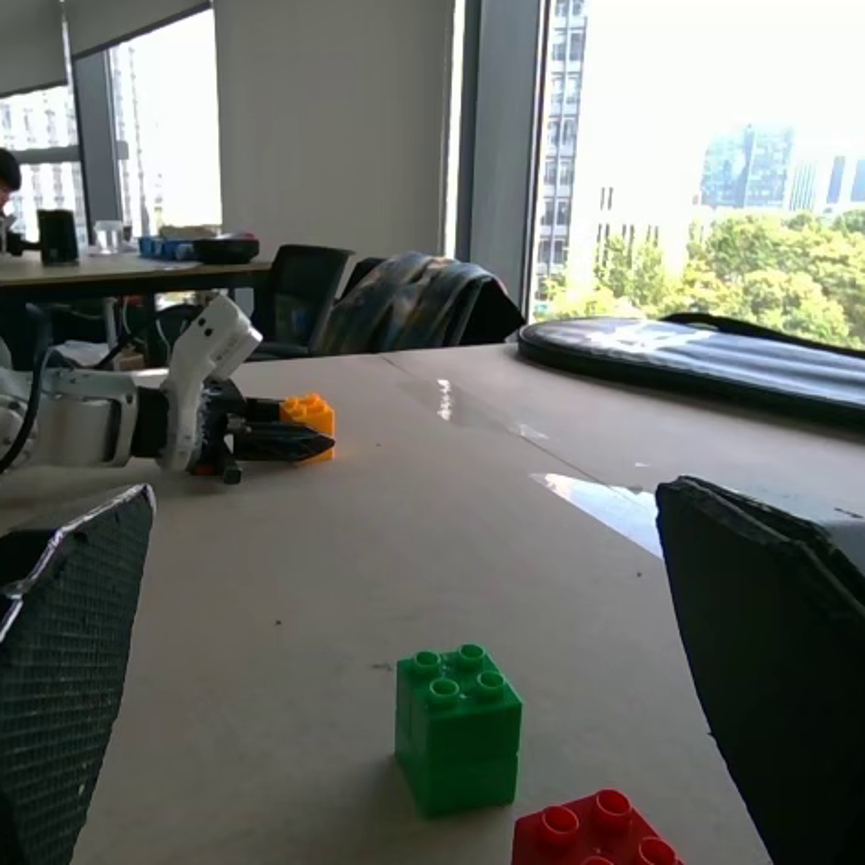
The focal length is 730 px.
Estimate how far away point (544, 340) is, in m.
0.827
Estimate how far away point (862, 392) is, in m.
0.615
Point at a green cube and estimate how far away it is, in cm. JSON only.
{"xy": [460, 709], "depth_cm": 22.3}
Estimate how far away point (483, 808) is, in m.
0.229
